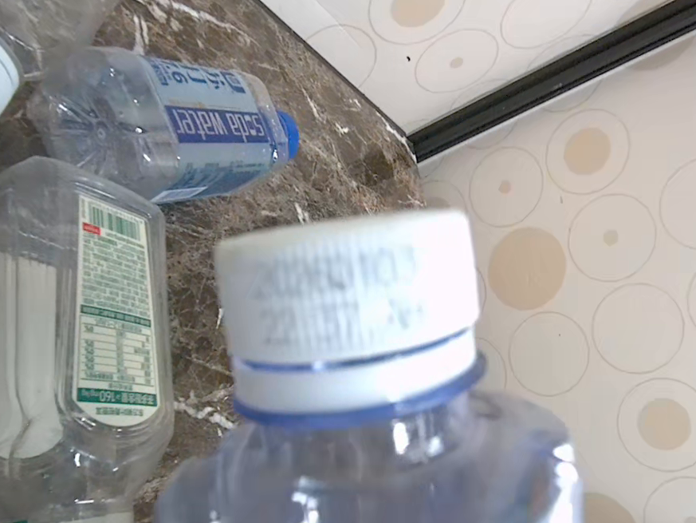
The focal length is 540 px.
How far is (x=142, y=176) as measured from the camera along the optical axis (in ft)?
0.83

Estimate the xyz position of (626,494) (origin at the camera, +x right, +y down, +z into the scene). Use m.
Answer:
(0.339, 0.265, 0.589)

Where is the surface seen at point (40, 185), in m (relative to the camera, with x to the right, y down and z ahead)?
(-0.104, -0.022, 0.203)

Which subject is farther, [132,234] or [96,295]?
[132,234]

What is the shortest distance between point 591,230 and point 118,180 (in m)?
0.58

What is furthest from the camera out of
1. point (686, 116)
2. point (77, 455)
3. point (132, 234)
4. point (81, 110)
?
point (686, 116)

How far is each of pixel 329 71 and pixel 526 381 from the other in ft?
1.39

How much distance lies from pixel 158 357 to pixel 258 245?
150 millimetres

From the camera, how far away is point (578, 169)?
27.16 inches

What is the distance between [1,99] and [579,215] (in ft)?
2.03

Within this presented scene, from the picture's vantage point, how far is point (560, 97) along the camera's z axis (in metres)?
0.72

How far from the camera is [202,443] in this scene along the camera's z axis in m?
0.28

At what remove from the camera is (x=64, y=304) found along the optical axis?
0.19 meters

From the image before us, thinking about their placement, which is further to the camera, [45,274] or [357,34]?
[357,34]

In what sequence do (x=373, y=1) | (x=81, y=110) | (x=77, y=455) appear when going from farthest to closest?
(x=373, y=1) → (x=81, y=110) → (x=77, y=455)

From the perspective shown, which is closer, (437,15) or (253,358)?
(253,358)

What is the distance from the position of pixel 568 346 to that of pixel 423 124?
35.3 cm

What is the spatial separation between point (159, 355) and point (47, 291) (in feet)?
0.14

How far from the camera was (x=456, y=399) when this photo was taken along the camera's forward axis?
0.08 m

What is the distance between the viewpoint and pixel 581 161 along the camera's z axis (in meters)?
0.69

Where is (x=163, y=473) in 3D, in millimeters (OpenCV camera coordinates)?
(-88, 96, 257)

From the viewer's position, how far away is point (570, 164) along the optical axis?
696mm

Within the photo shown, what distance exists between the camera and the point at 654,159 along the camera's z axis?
2.105 ft
